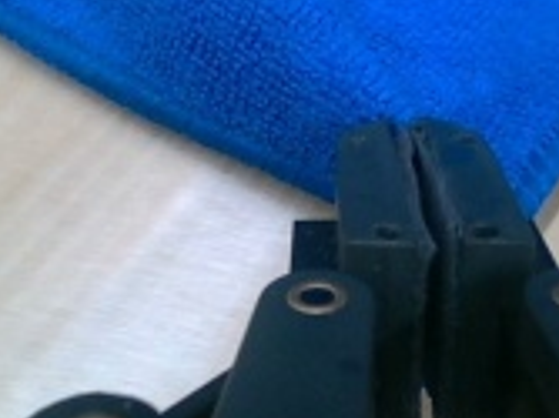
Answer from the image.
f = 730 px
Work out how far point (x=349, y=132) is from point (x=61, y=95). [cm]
5.9 cm

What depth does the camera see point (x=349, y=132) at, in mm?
100 mm

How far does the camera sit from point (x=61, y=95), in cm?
13.2 cm

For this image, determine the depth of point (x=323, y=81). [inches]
4.4 in

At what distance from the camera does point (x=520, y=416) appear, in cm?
7.6 cm

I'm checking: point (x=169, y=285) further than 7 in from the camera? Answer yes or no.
No

